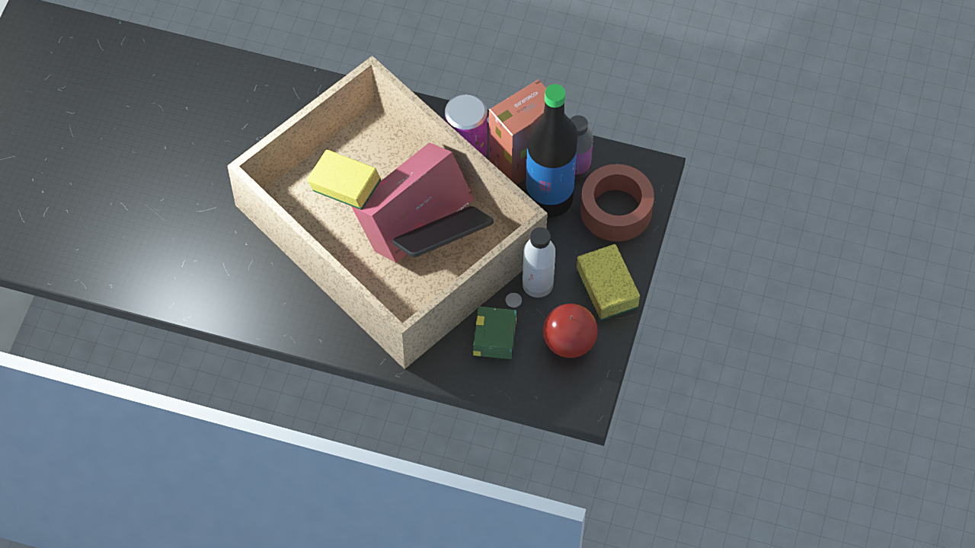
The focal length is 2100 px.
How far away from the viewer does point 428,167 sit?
325.4 centimetres

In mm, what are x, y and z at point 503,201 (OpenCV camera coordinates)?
(26, -113, 3278)

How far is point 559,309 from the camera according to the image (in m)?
3.186

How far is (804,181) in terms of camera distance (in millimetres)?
4161

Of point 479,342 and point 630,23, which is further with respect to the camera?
point 630,23

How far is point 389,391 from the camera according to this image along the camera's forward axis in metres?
3.937

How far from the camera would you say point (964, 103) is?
13.949 ft

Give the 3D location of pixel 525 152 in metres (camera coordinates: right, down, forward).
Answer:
(0.059, -0.191, 3.303)

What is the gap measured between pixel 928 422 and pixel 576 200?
3.151 ft

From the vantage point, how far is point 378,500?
3.104 meters

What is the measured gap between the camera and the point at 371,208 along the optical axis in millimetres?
3224

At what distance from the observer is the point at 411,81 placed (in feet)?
14.019

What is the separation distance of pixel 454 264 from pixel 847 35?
1.388 m

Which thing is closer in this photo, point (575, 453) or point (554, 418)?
point (554, 418)

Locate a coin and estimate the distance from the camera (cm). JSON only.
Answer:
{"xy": [513, 300], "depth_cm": 326.8}

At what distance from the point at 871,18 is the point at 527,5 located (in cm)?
71.2

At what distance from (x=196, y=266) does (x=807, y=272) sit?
132.1 cm

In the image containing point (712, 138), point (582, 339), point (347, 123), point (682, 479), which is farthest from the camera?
point (712, 138)
